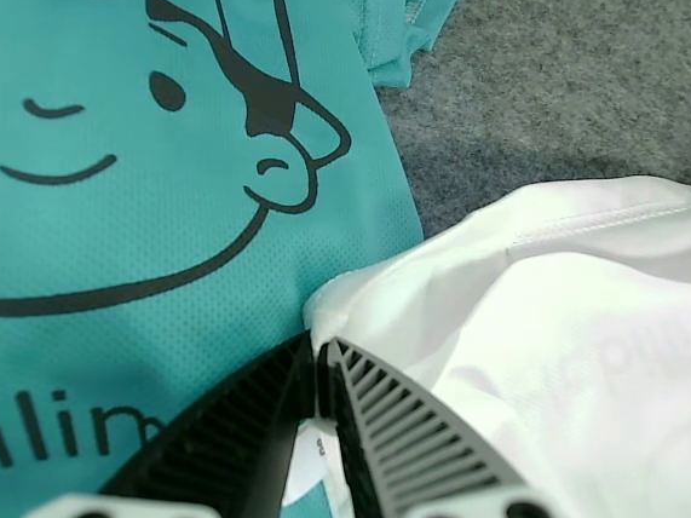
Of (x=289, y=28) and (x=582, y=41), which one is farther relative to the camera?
(x=582, y=41)

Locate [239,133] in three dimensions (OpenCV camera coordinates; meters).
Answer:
(-0.025, -0.029, 0.129)

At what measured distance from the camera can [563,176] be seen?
7.51 inches

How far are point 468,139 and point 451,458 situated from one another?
0.125 meters

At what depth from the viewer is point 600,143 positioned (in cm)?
19.7

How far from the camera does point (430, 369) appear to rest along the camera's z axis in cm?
14.5

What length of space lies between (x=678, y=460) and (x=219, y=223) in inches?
5.85

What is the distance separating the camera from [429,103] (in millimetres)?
186

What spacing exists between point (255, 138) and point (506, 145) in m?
0.096

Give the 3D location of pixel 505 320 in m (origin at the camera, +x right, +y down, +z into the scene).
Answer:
(0.045, 0.017, 0.155)

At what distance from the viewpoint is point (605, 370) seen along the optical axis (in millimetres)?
162

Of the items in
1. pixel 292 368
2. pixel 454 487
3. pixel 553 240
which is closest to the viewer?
pixel 454 487

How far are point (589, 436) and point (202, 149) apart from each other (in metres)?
0.131

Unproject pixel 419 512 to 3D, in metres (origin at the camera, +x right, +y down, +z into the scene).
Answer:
(0.010, 0.034, 0.074)

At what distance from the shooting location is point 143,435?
109mm

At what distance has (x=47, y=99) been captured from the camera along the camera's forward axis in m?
0.103

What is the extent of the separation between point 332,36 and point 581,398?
12.4 cm

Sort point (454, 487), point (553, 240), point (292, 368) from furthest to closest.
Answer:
point (553, 240) > point (292, 368) > point (454, 487)

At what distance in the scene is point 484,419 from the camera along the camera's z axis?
0.150 m

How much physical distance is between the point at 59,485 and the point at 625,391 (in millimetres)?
148

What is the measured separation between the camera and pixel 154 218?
10.9 cm

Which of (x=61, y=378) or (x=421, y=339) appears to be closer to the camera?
(x=61, y=378)

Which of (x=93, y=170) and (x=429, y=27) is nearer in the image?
(x=93, y=170)
